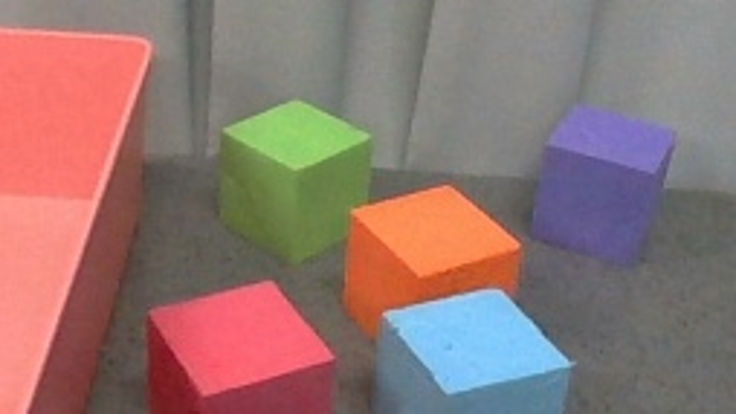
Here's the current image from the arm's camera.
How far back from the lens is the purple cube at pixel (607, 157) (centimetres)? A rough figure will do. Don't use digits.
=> Sixty-three centimetres
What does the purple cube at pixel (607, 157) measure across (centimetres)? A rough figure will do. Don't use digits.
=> Six centimetres
